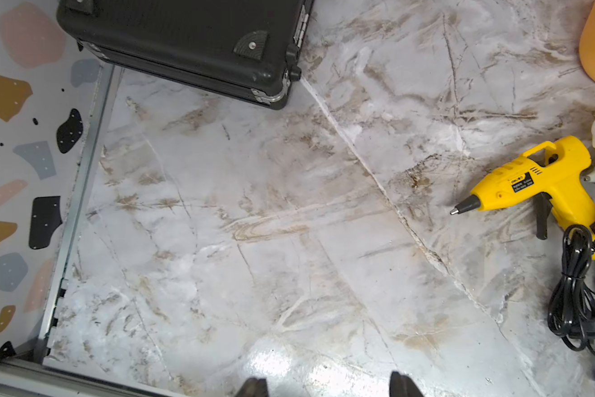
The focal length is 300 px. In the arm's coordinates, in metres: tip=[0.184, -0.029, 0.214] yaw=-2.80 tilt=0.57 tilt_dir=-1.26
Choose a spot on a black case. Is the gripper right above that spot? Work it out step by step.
Black case: at (193, 12)
Spot straight below the gripper: (327, 296)
Gap right in the picture ≈ -0.116 m
Gap up in the picture ≈ 0.235 m
Picture right, in the arm's axes = (cos(yaw), sin(yaw)) = (cos(-2.80), sin(-2.80)) = (-0.942, -0.335)
Picture up, in the arm's axes = (-sin(yaw), cos(yaw)) = (0.335, -0.942)
Move = gap right × picture right + gap up × picture up = -0.116 × (-0.942, -0.335) + 0.235 × (0.335, -0.942) = (0.188, -0.183) m
New position = tip + move = (0.184, -0.029) + (0.188, -0.183) = (0.372, -0.212) m
Distance to move = √(0.188² + (-0.183)²) = 0.262 m
Lined up (within 0.02 m)? 0.262 ≥ 0.02, so no
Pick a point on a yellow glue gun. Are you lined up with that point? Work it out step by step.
Yellow glue gun: at (523, 180)
Spot straight below the gripper: (327, 296)
Gap right in the picture ≈ 0.180 m
Gap up in the picture ≈ 0.101 m
Picture right, in the arm's axes = (cos(yaw), sin(yaw)) = (cos(-2.80), sin(-2.80)) = (-0.942, -0.335)
Picture up, in the arm's axes = (-sin(yaw), cos(yaw)) = (0.335, -0.942)
Move = gap right × picture right + gap up × picture up = 0.180 × (-0.942, -0.335) + 0.101 × (0.335, -0.942) = (-0.136, -0.155) m
New position = tip + move = (0.184, -0.029) + (-0.136, -0.155) = (0.048, -0.184) m
Distance to move = √((-0.136)² + (-0.155)²) = 0.206 m
Lined up (within 0.02 m)? 0.206 ≥ 0.02, so no
